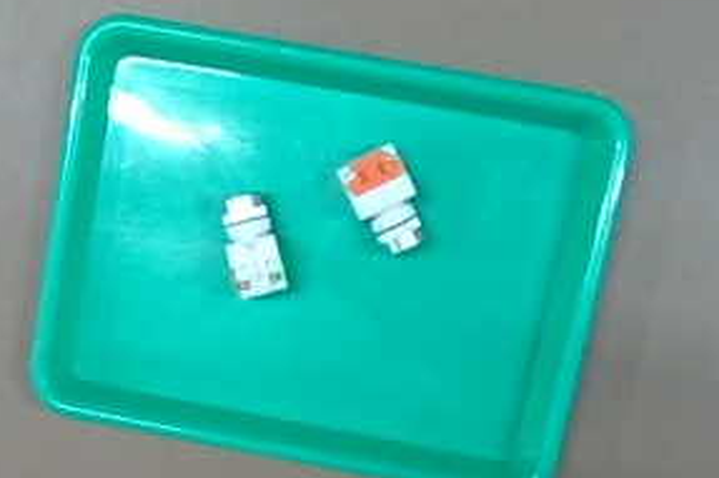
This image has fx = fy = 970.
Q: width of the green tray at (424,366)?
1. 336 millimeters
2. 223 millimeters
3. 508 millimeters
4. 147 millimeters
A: 1
